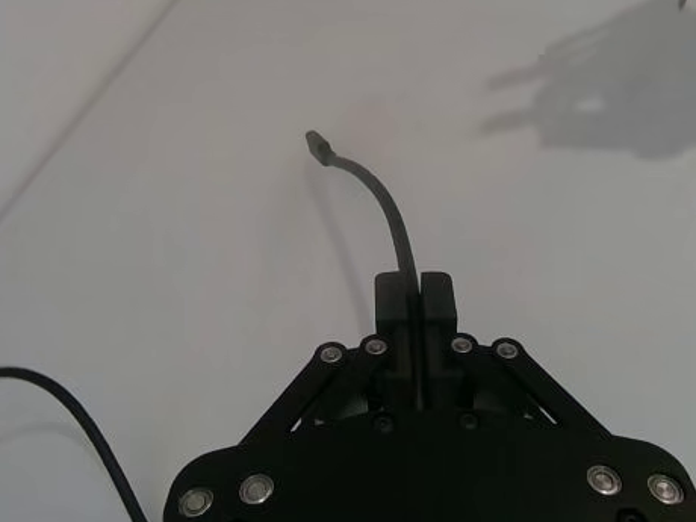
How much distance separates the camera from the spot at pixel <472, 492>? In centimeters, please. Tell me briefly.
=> Along the camera's viewing axis, the spot at pixel <472, 492> is 10.0 cm out.
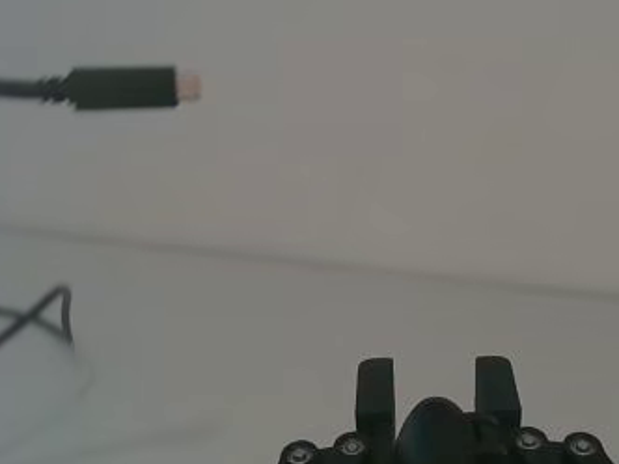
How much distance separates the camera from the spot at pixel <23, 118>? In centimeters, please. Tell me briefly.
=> Along the camera's viewing axis, the spot at pixel <23, 118> is 71.6 cm out.
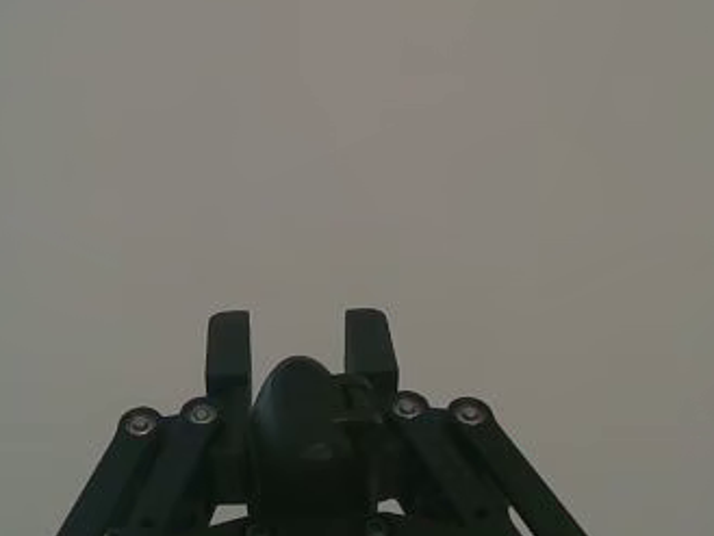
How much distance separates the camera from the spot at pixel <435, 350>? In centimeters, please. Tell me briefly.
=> Along the camera's viewing axis, the spot at pixel <435, 350> is 61.6 cm out.
